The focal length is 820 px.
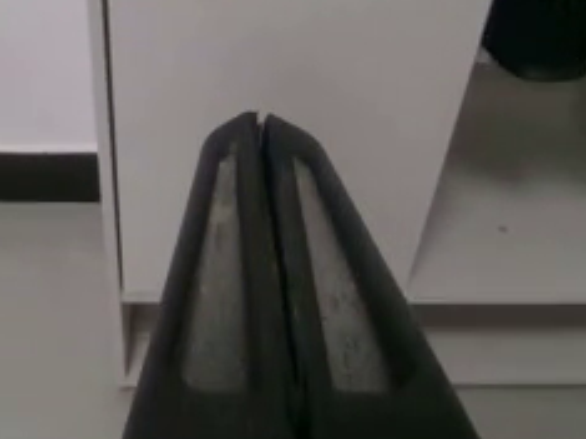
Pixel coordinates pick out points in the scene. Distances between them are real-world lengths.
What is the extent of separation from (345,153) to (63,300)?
42.7cm

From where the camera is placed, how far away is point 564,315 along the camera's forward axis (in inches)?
38.11

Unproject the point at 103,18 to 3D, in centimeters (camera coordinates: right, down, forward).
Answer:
(-12.4, -13.0, 51.5)

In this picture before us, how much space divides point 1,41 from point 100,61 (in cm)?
37.1

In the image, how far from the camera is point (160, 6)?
52.2cm

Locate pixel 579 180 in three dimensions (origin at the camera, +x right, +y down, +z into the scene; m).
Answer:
(0.303, -0.043, 0.921)

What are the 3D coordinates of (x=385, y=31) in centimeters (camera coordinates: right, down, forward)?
(6.1, -12.9, 56.8)

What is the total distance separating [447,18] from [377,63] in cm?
5.6

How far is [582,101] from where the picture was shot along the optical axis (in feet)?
3.215

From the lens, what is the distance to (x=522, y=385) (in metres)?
0.922

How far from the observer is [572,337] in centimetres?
95.1

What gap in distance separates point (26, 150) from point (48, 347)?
243mm

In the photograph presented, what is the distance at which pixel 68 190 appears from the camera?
993mm

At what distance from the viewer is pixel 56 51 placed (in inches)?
34.14

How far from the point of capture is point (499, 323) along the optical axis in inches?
37.47

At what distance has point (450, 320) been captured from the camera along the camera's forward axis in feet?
3.094

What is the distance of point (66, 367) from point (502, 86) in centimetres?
60.2

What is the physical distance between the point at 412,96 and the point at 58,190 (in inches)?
21.17
